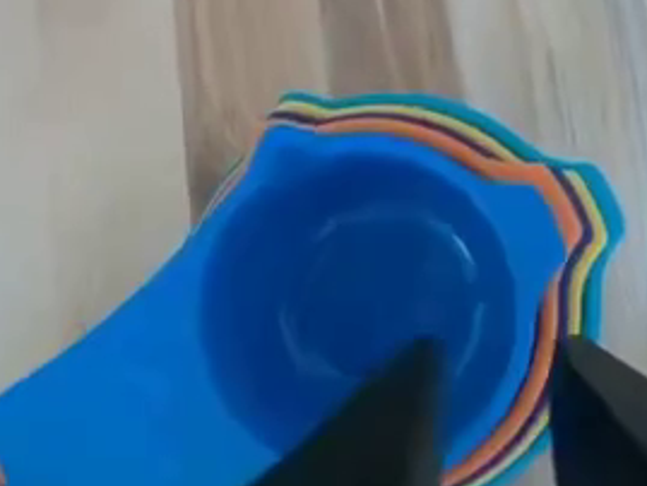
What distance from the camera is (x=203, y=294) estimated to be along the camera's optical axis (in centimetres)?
15.6

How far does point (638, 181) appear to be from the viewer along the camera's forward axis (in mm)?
194

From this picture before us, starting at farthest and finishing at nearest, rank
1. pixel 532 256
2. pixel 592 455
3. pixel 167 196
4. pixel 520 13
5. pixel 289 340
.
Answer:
pixel 167 196
pixel 520 13
pixel 289 340
pixel 532 256
pixel 592 455

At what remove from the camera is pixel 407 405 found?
0.08 metres

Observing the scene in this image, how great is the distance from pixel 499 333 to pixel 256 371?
0.05 metres

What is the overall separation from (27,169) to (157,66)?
0.165 ft

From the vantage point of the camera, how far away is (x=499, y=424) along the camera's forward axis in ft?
0.48

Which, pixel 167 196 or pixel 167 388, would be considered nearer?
pixel 167 388

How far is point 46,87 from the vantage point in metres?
0.24

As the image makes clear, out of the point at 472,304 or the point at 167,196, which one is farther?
the point at 167,196

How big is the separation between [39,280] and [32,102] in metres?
0.05

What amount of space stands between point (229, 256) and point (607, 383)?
0.09 meters

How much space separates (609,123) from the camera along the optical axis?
0.20m

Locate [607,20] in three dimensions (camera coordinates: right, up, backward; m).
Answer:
(0.075, 0.059, -0.199)

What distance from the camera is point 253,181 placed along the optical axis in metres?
0.15

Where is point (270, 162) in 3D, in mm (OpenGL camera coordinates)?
(-10, 16, -155)

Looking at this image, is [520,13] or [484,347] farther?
[520,13]

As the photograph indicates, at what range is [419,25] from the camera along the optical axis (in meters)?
0.21

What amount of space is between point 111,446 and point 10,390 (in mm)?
26

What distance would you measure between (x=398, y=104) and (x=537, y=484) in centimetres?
10.7

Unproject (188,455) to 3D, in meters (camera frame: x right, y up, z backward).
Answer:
(-0.025, -0.041, -0.155)

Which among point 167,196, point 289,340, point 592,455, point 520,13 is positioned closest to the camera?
point 592,455

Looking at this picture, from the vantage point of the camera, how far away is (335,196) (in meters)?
0.16
